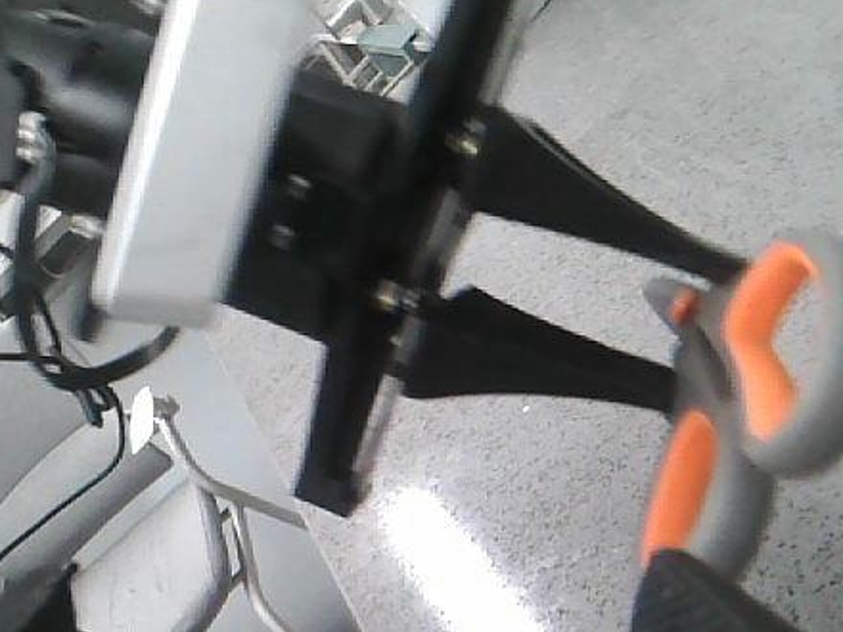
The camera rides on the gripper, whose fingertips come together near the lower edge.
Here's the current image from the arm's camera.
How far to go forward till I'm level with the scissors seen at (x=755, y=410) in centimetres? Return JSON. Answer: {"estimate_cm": 5.1}
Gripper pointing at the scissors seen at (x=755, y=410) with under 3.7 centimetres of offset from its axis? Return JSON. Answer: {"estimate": false}
